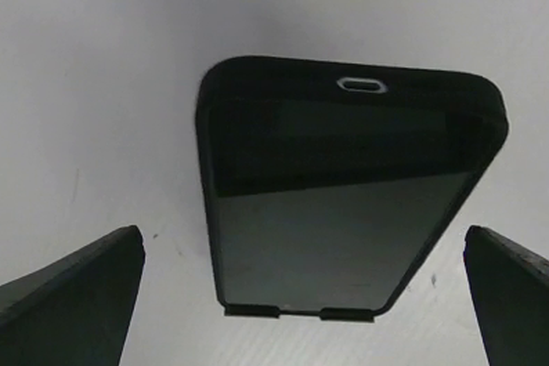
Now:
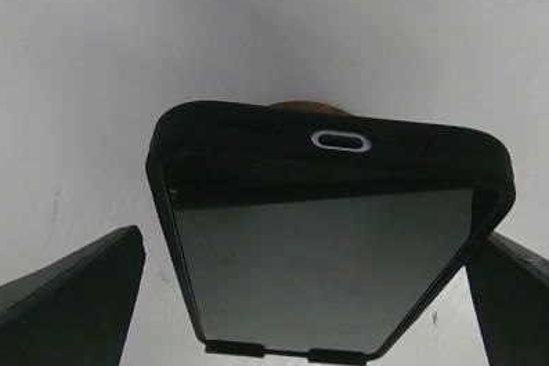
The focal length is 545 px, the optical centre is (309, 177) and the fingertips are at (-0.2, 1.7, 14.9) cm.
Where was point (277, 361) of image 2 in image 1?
[291, 322]
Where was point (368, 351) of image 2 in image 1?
[375, 307]
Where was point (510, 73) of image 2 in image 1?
[495, 50]
